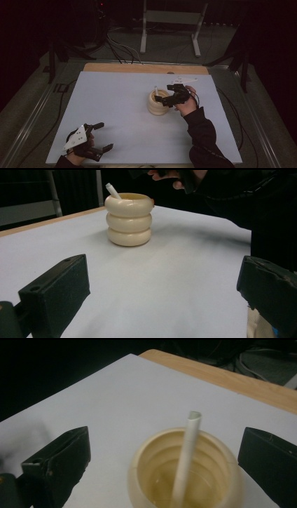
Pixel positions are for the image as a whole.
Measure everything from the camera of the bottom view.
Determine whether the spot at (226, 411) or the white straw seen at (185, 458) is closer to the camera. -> the white straw seen at (185, 458)
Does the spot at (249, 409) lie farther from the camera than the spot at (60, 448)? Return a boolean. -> true
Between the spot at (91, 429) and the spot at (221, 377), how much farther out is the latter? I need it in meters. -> ~0.073 m
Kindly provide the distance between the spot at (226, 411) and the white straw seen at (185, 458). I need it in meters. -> ~0.194 m
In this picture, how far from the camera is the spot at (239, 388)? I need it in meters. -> ~0.359 m
